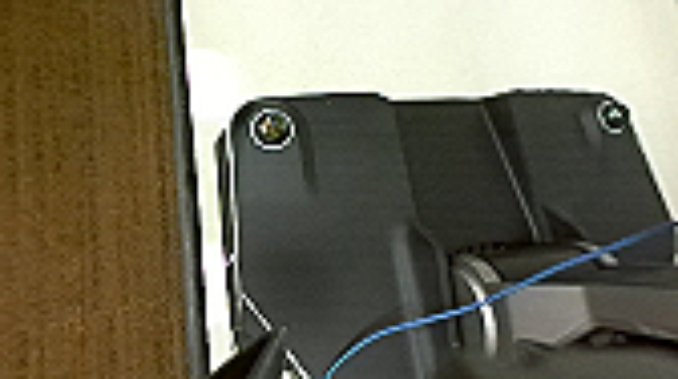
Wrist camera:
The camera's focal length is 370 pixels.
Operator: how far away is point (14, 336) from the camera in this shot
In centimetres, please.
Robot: 61.4cm
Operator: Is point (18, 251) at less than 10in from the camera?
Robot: no
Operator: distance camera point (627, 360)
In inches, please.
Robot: 9.0in
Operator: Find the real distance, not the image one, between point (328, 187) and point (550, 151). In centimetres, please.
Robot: 33.5cm
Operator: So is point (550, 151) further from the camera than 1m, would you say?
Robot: no
